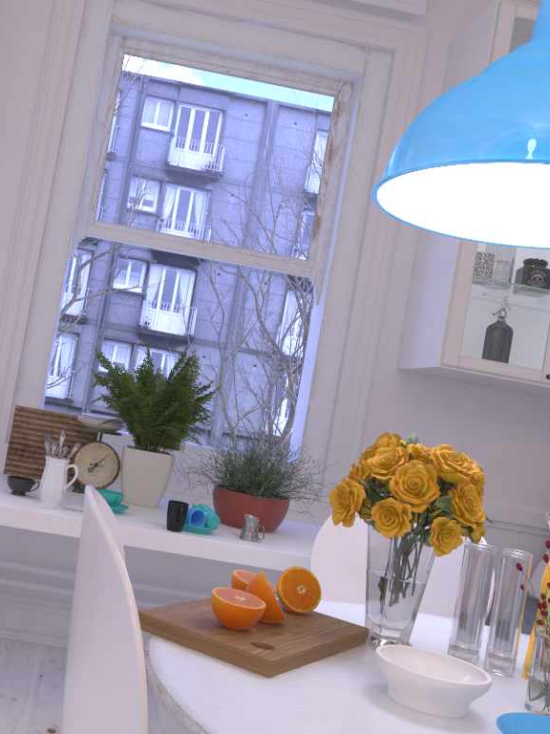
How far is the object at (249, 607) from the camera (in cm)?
132.2
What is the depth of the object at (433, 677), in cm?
110.7
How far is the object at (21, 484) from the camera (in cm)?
243.9
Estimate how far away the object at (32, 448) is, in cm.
290.3
